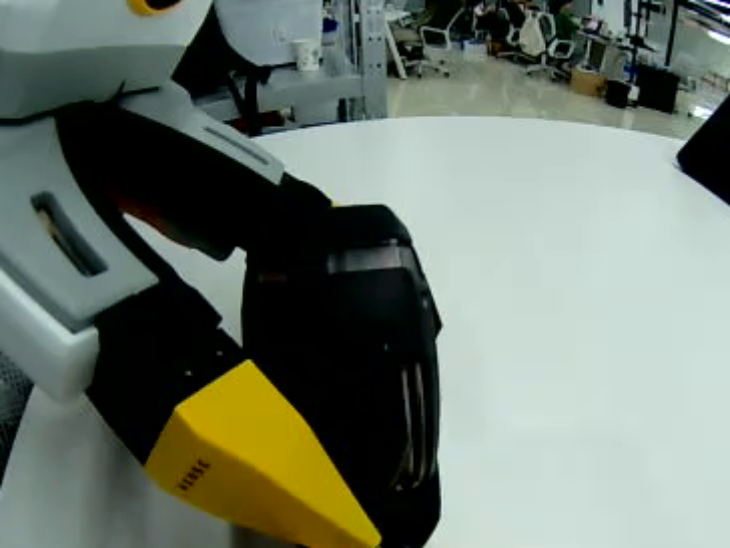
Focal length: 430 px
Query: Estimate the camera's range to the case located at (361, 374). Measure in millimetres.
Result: 82 mm
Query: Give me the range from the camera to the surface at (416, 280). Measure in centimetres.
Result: 8.8 cm
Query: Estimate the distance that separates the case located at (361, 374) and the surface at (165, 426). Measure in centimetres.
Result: 3.9 cm
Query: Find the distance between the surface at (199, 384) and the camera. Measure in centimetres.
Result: 7.1 cm
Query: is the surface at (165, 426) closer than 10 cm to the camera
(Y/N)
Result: Y
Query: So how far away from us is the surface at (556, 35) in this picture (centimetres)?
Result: 404.0 cm
